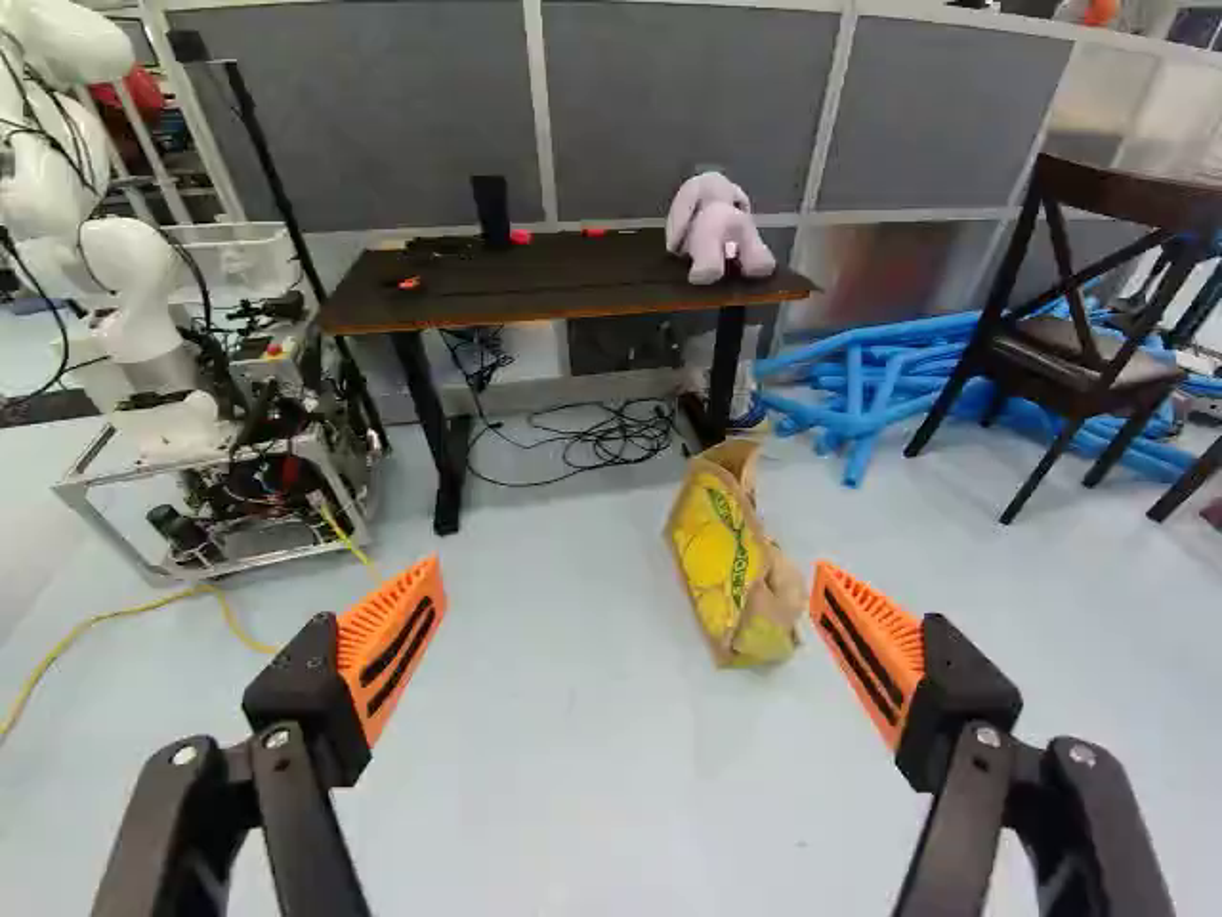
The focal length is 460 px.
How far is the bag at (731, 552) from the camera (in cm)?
101.3
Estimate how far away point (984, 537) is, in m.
1.32
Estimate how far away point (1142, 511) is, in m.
1.40
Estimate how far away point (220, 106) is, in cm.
111.4
